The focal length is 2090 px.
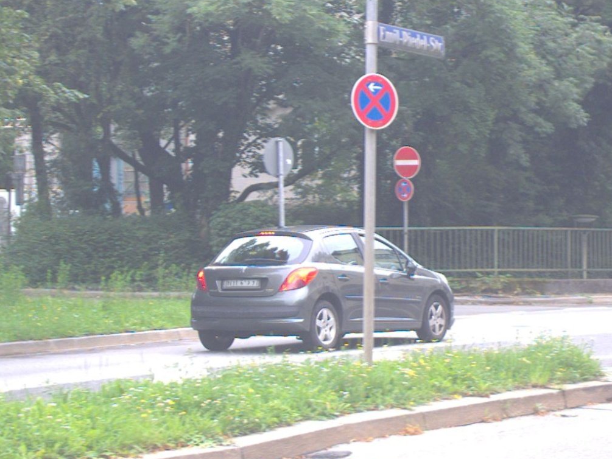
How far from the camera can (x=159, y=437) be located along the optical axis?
12.2m

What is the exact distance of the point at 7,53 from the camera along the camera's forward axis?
26996 mm

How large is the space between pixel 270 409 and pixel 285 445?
438mm

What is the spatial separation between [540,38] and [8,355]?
1712 centimetres

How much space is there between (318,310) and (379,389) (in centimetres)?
919

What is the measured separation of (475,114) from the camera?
46443 mm

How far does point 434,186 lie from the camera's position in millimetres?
46439

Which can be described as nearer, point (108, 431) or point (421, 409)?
point (108, 431)

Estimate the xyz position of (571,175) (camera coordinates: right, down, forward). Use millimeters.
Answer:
(6401, -1302, 50407)

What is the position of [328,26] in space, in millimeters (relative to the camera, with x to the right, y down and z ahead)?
(381, -3455, 35749)

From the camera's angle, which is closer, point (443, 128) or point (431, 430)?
point (431, 430)

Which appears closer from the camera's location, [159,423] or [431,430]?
[159,423]

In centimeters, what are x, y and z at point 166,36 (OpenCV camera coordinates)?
(-287, -395, 4284)

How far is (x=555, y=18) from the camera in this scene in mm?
39571

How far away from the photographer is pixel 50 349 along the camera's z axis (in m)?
24.9

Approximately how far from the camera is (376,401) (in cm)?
1440

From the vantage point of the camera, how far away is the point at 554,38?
1519 inches

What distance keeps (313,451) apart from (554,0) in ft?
102

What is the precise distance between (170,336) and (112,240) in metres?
16.4

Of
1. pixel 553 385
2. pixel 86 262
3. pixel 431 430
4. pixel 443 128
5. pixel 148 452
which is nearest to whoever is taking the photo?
pixel 148 452

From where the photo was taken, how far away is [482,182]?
166 feet

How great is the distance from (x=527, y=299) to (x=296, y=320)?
668 inches

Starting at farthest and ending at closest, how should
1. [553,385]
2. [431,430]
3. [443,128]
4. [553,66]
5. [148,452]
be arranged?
[443,128], [553,66], [553,385], [431,430], [148,452]
